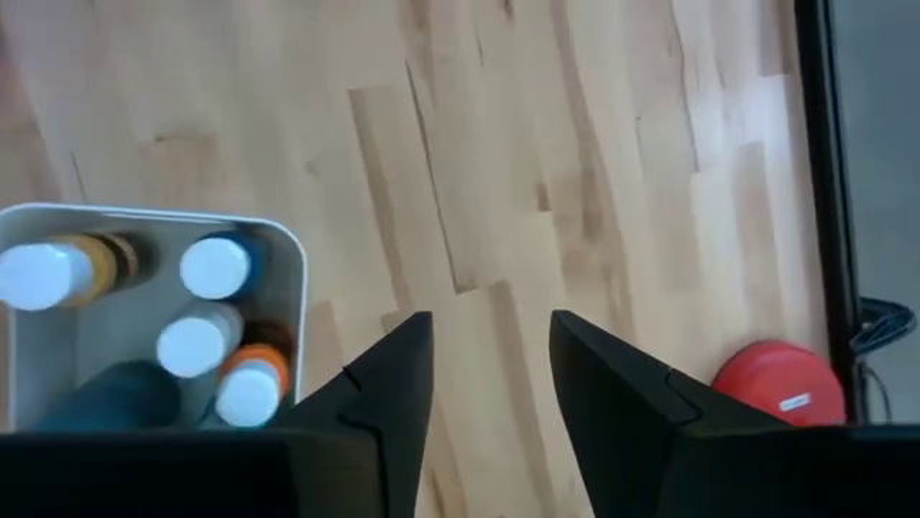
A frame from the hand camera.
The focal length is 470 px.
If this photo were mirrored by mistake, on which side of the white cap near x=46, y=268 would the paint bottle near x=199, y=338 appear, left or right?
left
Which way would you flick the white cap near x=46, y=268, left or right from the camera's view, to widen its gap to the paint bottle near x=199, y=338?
left
